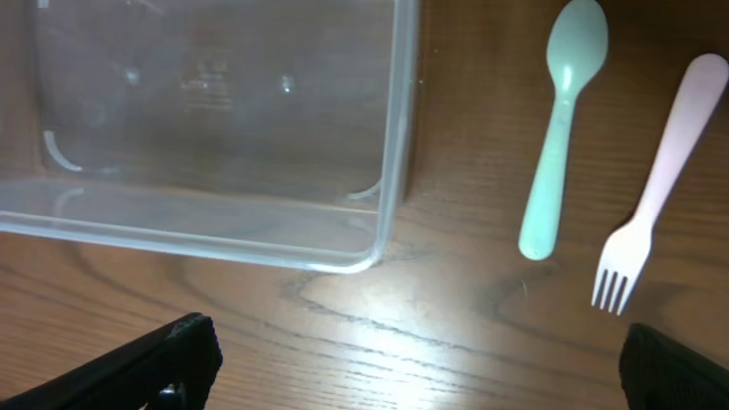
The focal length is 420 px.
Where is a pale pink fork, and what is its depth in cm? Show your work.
Location: (626, 253)
Edge pixels: (601, 307), (715, 55)
Apparent size = sqrt((715 - 601)**2 + (307 - 55)**2) = 277 px
Real size ~ 16.1 cm
Depth = focal length * real size / apparent size = 420 * 16.1 / 277 = 24.4 cm
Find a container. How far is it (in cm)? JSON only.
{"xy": [206, 82], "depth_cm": 29.2}
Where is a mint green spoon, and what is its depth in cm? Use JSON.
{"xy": [577, 50], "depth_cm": 24.4}
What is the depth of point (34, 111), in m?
0.318
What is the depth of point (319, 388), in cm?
30.8
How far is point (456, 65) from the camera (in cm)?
26.4
